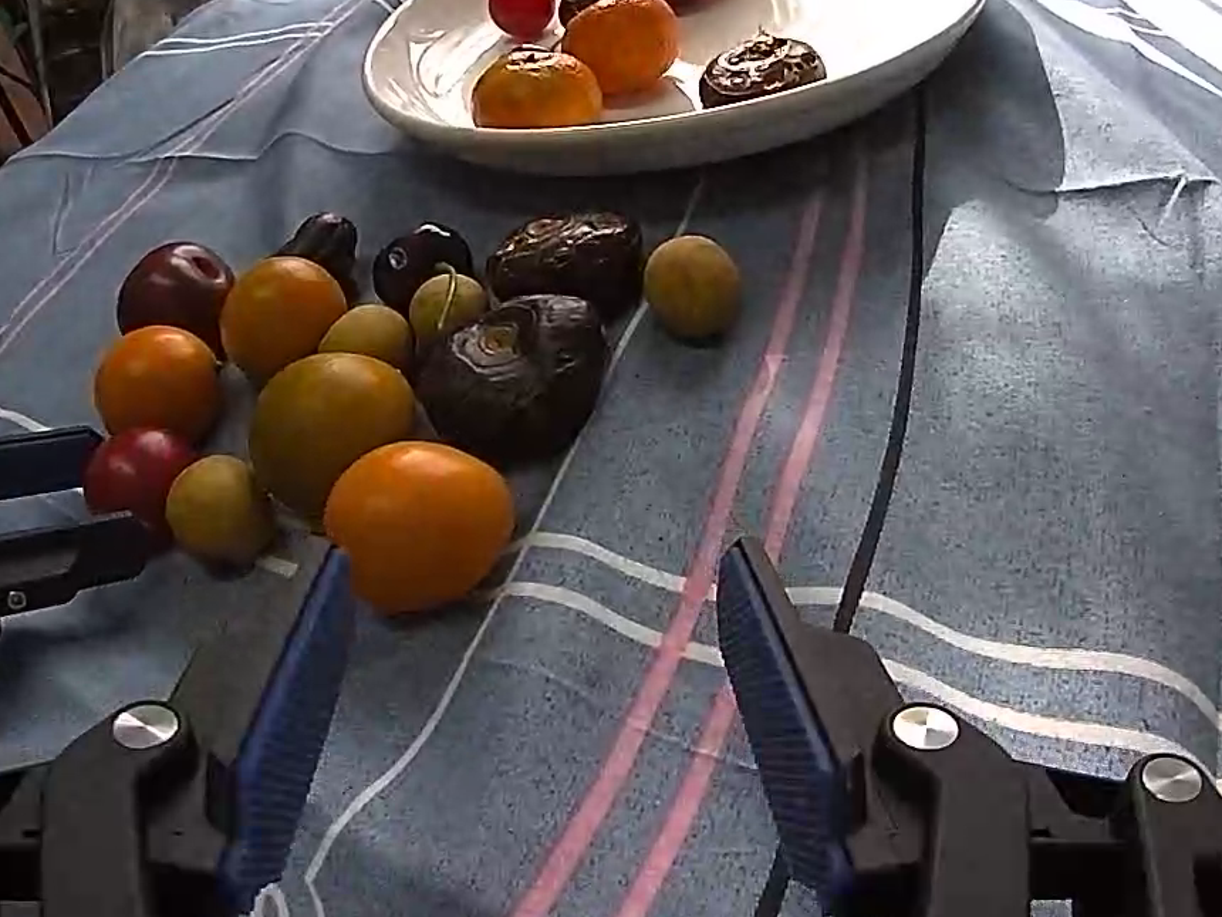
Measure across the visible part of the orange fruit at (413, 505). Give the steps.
Physical size: about 3.5 cm
Edge pixels: (382, 447), (463, 598)
Size in pixels = sqrt((463 - 382)^2 + (598 - 447)^2) = 171 px
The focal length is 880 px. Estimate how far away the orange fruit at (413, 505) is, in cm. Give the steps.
Depth = focal length * physical size / size in pixels = 880 * 3.5 / 171 = 18.0 cm
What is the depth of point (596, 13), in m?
0.303
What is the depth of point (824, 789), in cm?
7.3
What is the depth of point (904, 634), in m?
0.140
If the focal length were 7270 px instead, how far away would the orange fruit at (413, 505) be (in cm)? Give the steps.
Depth = focal length * physical size / size in pixels = 7270 * 3.5 / 171 = 148.8 cm
